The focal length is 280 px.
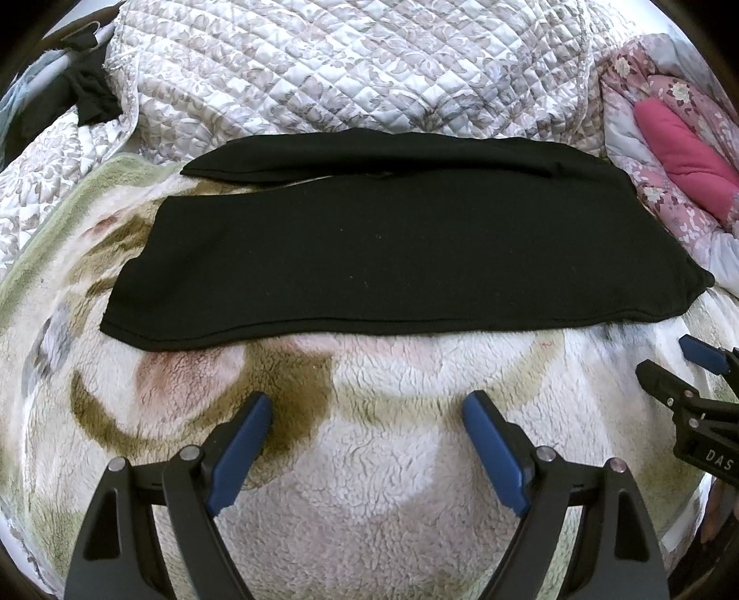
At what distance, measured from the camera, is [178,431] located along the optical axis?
4.20 inches

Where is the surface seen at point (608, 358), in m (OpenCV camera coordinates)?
(0.143, 0.024, 0.120)

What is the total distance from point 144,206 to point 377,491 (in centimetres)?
28.7

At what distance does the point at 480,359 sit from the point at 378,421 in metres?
0.056

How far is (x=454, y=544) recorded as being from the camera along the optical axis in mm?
76

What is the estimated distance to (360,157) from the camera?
0.235m

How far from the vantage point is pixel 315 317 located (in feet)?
0.452

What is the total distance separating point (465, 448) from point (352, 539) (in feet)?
0.184

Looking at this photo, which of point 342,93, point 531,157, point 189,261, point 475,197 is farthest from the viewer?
point 342,93

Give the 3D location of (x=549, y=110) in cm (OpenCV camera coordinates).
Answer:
(31.6, -35.5, 31.0)

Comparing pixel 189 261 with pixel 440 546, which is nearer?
pixel 440 546

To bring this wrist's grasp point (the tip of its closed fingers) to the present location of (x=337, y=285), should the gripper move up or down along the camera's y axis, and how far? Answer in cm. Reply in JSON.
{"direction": "up", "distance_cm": 5.2}

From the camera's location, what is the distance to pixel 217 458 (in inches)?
2.67

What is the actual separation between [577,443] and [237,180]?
32.5cm

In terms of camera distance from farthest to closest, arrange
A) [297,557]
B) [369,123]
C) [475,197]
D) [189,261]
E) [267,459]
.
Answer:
1. [369,123]
2. [475,197]
3. [189,261]
4. [267,459]
5. [297,557]

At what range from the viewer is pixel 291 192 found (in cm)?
22.6

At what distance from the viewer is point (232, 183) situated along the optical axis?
23.9 cm

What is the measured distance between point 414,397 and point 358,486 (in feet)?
0.143

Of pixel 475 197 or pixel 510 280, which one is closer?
pixel 510 280

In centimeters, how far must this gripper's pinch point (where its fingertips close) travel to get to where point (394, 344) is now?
2.6

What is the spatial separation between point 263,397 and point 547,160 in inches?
13.53

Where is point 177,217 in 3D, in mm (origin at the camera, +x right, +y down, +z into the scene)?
(-157, -84, 190)

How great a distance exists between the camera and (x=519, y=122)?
339mm

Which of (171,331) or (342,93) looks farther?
(342,93)

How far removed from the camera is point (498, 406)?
11.0 cm

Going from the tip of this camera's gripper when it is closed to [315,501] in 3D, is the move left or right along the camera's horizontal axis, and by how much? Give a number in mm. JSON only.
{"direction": "left", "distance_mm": 18}

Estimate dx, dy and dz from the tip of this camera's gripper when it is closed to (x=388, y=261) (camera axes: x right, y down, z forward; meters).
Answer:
(0.014, -0.068, 0.031)
